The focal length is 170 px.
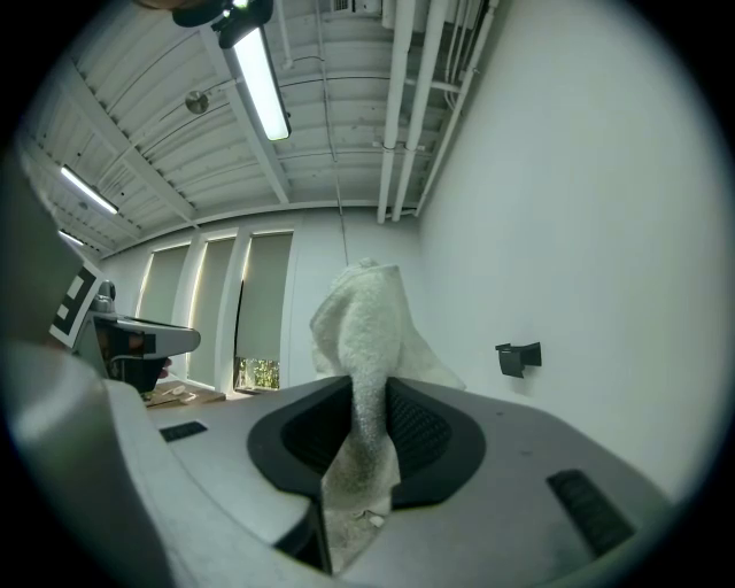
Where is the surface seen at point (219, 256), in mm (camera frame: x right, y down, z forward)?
(-2182, -439, 2064)

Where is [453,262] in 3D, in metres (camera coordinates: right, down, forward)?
(0.681, -0.194, 1.299)

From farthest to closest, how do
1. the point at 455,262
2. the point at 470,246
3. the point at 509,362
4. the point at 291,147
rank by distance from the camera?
the point at 291,147, the point at 455,262, the point at 470,246, the point at 509,362

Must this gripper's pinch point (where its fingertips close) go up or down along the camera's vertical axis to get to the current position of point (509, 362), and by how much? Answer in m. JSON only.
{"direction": "down", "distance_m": 0.282}

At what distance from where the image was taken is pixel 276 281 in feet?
6.609

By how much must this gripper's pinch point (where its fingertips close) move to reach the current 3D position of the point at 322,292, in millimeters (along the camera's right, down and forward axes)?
(-507, 11, 1779)

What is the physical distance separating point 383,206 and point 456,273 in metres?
1.116

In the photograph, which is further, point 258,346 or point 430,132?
point 258,346

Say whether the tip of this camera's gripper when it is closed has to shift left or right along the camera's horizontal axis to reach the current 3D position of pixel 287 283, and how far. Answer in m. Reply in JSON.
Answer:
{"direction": "left", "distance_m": 0.930}

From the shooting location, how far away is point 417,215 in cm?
197.4

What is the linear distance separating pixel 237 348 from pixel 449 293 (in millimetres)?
2486

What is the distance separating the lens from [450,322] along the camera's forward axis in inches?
52.55

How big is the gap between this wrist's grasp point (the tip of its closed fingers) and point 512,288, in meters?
0.937

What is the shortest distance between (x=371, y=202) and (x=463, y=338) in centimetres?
177.7

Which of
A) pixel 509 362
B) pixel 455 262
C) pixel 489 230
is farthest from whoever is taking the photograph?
pixel 455 262

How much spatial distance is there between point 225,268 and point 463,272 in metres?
2.816

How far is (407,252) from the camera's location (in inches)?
79.13

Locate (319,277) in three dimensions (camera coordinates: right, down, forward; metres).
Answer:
(-0.554, -0.105, 1.933)

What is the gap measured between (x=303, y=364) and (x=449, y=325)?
1.475m

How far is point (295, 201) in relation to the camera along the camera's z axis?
198.1 centimetres

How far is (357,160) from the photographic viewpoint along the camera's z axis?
164.9 centimetres

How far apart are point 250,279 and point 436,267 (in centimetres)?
226.5

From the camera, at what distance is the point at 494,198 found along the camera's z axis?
772 mm

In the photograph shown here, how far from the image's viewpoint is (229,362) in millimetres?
1716

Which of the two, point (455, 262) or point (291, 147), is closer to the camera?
point (455, 262)

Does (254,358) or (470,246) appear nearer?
(470,246)

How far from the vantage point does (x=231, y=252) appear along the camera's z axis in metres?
2.080
